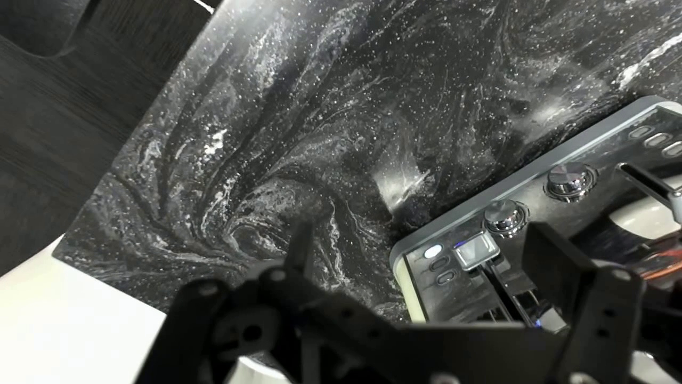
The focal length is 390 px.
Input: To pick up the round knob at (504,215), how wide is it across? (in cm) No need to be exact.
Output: That'd be about 3 cm.
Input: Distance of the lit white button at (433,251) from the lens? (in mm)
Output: About 348 mm from the camera.
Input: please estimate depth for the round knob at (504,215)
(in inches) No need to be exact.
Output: 12 in, roughly.
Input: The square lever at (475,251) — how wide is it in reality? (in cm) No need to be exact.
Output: 3 cm or so.
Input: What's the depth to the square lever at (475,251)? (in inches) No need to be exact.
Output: About 12 in.
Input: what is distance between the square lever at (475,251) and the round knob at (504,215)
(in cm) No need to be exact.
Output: Looks like 4 cm.
